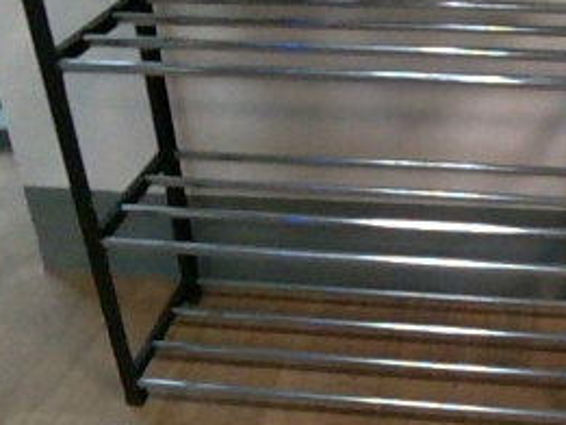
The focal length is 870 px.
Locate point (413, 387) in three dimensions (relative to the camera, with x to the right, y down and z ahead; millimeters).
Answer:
(130, 175, 850)

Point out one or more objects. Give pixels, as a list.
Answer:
- rack (384,74)

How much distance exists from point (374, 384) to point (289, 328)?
0.429ft

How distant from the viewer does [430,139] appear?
93.8 centimetres

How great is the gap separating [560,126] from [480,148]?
0.090 m

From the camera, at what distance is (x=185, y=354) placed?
36.31 inches

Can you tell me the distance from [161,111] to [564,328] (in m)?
0.495

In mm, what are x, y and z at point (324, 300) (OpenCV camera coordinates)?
(49, 102, 999)

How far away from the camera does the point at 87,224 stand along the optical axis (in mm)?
822

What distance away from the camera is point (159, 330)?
0.951 m

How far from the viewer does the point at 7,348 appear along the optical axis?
98.2cm

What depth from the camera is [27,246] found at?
1.175 metres

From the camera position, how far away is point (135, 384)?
2.859ft

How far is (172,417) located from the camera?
0.848 meters

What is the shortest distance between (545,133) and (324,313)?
1.035ft
